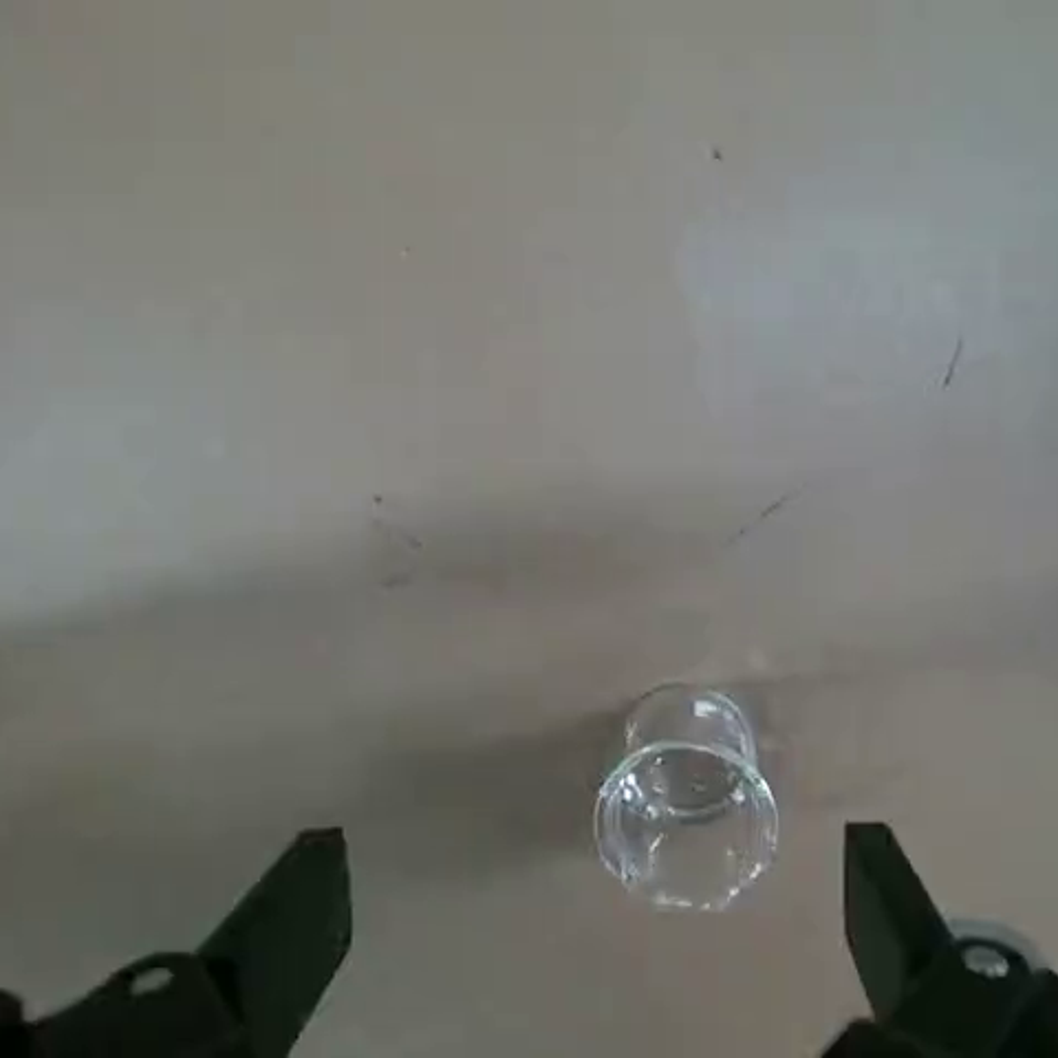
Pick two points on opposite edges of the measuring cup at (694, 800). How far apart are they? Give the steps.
Actual size ~ 6.0 cm
Edges: (596, 800), (774, 800)
Size in pixels = 774 - 596 = 178 px
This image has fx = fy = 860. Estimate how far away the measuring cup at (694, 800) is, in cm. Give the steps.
Distance = focal length * actual size / size in pixels = 860 * 6.0 / 178 = 29.0 cm
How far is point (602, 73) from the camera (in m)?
0.264
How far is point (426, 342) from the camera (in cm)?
27.7
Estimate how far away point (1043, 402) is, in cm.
27.3
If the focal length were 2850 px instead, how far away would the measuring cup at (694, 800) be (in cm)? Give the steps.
Distance = focal length * actual size / size in pixels = 2850 * 6.0 / 178 = 96.1 cm
